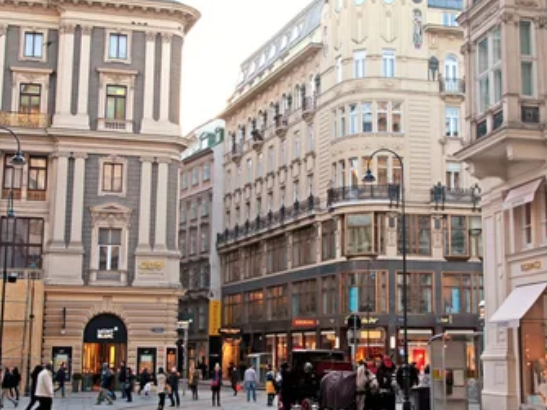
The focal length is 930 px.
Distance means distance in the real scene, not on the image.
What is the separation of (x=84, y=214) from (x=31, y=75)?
9.03 meters

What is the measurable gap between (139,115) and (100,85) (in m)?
2.86

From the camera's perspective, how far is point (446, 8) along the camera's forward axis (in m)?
64.3

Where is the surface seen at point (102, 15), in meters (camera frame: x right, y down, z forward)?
(-10.21, -11.30, 55.95)

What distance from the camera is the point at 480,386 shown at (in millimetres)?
28813

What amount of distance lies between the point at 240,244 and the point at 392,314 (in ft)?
72.6

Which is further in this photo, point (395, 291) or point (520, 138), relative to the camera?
point (395, 291)

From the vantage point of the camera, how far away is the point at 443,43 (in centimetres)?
6381

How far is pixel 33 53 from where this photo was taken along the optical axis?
5615 cm

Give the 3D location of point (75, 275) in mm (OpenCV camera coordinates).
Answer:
(-11200, 3985, 53339)

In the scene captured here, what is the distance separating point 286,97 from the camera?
239ft

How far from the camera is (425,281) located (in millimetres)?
60201

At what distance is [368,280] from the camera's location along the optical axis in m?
59.8

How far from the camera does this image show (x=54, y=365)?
5179 cm

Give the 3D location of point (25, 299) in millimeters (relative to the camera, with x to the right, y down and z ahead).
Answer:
(-13306, 5082, 50548)

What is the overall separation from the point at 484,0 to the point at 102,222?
3108 centimetres

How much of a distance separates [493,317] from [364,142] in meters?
32.9

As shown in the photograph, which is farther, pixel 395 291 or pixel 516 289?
pixel 395 291

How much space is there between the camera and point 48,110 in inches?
2195

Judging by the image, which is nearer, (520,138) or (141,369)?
(520,138)

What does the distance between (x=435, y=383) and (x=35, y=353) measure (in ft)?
105
